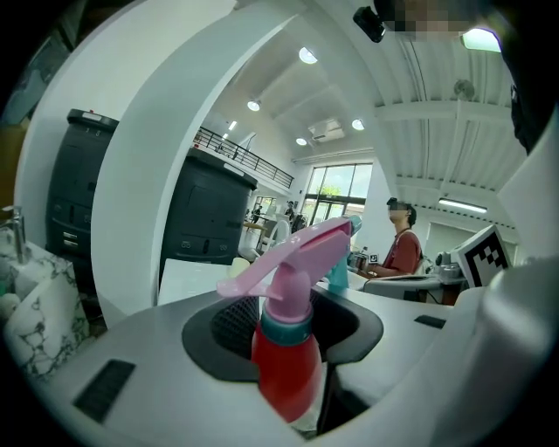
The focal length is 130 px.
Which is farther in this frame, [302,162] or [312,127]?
[302,162]

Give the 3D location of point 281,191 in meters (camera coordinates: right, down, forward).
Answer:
(0.067, -1.703, 7.221)

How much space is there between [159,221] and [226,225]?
453 mm

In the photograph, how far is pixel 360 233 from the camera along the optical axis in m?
4.648

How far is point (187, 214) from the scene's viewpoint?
594 millimetres

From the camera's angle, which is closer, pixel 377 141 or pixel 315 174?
pixel 377 141

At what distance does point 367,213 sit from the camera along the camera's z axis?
458.1cm

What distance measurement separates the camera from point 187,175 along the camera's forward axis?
555 mm

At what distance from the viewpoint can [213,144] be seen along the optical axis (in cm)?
479.4

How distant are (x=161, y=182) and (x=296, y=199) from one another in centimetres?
711.7

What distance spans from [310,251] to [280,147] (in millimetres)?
7622

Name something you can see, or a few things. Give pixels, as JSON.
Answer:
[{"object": "spray bottle", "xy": [288, 358]}]

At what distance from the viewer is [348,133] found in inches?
187.90

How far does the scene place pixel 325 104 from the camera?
12.661 ft

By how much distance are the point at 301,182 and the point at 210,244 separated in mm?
7004

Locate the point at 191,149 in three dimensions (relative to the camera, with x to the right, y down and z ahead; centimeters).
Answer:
(-42.3, -34.6, 51.3)

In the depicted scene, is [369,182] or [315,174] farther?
[315,174]

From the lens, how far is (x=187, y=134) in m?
0.307
